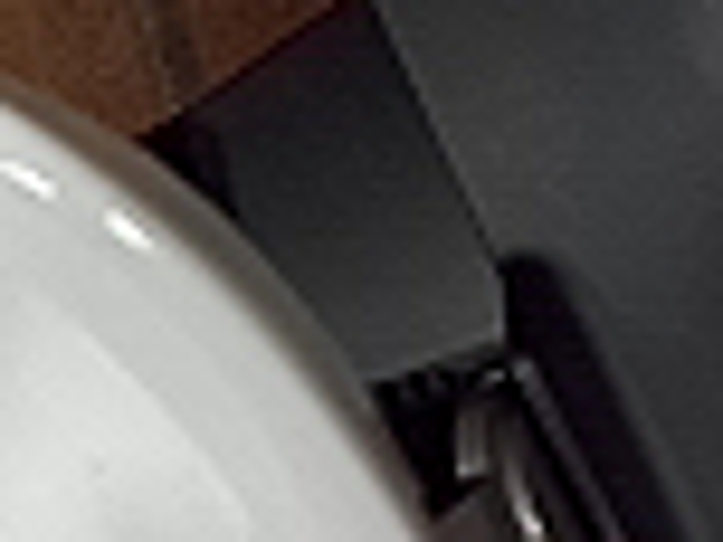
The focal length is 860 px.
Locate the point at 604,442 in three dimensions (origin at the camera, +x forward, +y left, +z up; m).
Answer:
(0.437, -0.110, -0.080)

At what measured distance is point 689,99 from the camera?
17.17 inches

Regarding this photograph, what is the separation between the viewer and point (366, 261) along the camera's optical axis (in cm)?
55.0

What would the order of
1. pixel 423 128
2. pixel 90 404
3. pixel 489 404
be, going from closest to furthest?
pixel 90 404 → pixel 489 404 → pixel 423 128

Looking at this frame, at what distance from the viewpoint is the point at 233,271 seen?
0.11m

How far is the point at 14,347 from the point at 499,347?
1.259 ft

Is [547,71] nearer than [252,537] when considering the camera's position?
No

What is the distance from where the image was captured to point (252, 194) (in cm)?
59.9

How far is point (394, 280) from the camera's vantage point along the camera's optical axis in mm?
538

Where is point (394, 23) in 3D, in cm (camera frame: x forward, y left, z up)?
(48.9, -1.7, 13.8)

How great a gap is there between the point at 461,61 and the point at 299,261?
6.87 inches

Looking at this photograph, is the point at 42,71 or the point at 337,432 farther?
the point at 42,71

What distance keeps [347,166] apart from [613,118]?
169 millimetres

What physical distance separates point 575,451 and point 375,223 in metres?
0.18

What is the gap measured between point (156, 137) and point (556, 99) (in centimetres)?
29.7

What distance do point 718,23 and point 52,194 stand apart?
397 millimetres

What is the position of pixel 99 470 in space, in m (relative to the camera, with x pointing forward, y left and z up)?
(0.155, 0.048, -0.037)

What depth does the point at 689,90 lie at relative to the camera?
1.429 ft

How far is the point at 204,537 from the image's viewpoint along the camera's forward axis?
155 mm

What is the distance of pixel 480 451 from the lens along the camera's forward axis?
0.40 meters

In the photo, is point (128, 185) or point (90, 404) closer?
point (128, 185)

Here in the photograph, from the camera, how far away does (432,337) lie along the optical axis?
526 millimetres

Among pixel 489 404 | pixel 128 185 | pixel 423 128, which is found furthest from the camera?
pixel 423 128
